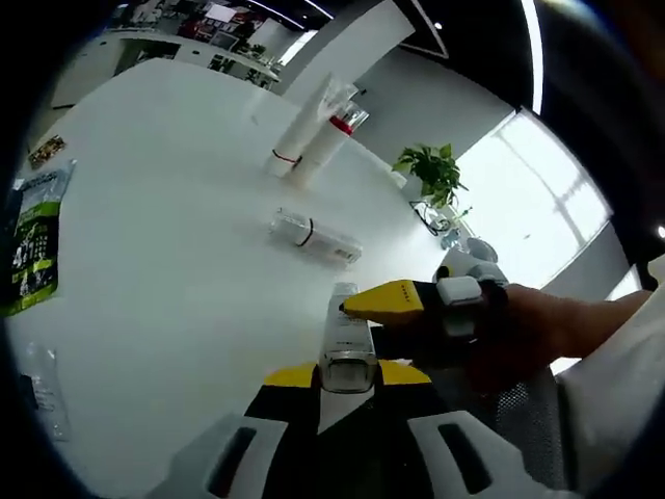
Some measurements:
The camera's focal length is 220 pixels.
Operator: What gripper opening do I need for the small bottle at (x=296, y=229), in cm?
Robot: Close to 4 cm.
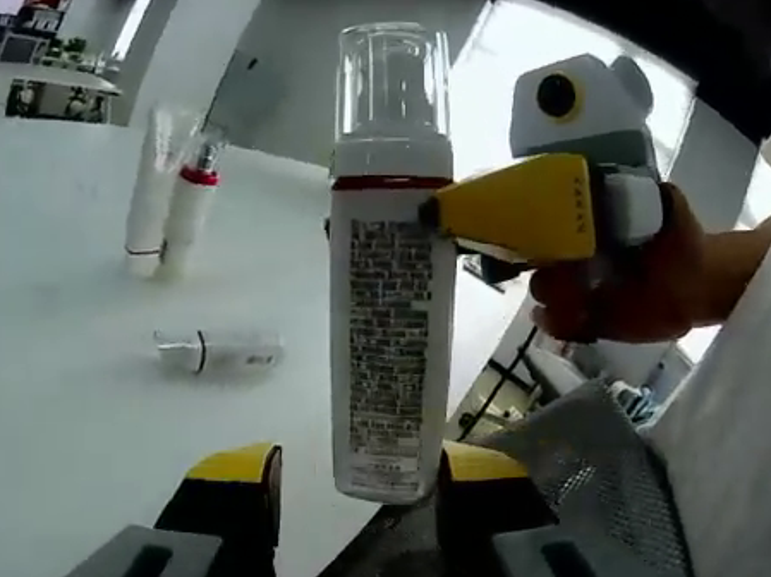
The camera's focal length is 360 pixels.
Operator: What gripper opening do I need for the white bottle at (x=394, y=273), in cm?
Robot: Close to 3 cm.
